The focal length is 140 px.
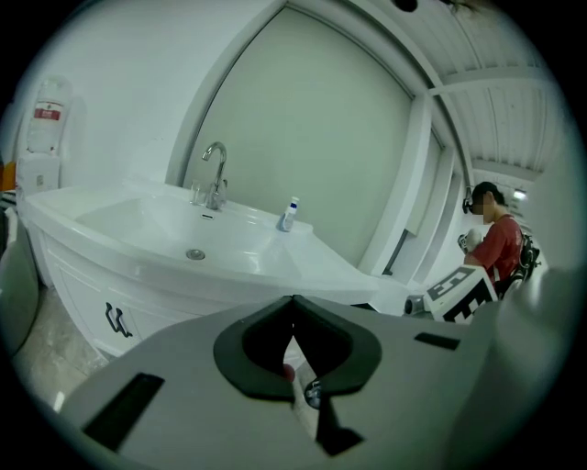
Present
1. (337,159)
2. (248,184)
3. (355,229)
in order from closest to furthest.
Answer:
(248,184) < (337,159) < (355,229)

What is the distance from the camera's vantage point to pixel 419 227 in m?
1.530

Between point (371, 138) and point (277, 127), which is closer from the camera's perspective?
point (277, 127)

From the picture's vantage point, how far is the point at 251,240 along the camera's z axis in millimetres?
553

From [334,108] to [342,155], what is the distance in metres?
0.332

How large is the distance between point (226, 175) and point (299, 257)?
0.617 metres

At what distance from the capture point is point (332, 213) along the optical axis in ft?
3.212

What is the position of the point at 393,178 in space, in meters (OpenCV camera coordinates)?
(0.940, -0.496, 1.058)

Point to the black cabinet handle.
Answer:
[117,319]

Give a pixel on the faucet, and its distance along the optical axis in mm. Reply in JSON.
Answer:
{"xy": [213, 196], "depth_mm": 503}

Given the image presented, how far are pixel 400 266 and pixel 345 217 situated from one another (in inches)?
59.31

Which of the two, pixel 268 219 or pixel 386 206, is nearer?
pixel 268 219

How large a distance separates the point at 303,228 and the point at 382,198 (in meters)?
0.894

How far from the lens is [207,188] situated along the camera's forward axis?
0.502 m

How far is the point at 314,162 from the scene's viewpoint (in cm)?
81.4

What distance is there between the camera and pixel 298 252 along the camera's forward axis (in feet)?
1.484

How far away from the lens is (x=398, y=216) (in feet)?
3.367

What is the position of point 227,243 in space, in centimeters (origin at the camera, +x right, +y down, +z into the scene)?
(-25.2, 4.5, 51.7)

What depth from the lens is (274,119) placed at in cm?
66.3
